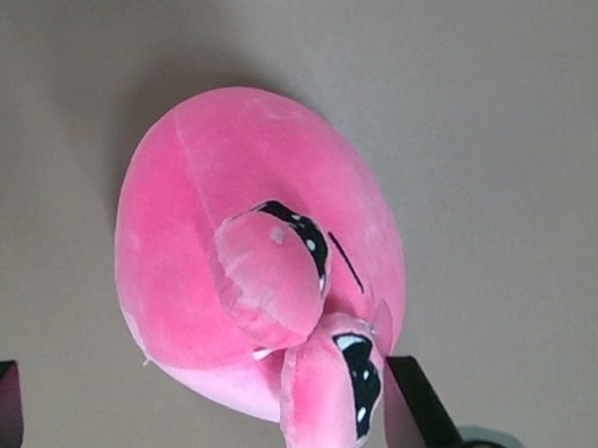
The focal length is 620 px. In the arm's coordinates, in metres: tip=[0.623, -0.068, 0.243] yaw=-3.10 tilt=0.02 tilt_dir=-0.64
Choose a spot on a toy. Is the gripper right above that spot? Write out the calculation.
Toy: pixel (256, 256)
Going straight down, the gripper lands at: (214, 302)
Offset right in the image ≈ 0.015 m
Offset up in the image ≈ 0.016 m
Image right, in the arm's axes = (cos(yaw), sin(yaw)) = (cos(-3.10), sin(-3.10)) = (-0.999, -0.042)
Image up, in the arm's axes = (-sin(yaw), cos(yaw)) = (0.042, -0.999)
Move = offset right × image right + offset up × image up = 0.015 × (-0.999, -0.042) + 0.016 × (0.042, -0.999) = (-0.014, -0.017) m
Target = tip + move = (0.623, -0.068) + (-0.014, -0.017) = (0.609, -0.085) m
Distance to move = √((-0.014)² + (-0.017)²) = 0.022 m
Lined up (within 0.02 m)? 0.022 ≥ 0.02, so no
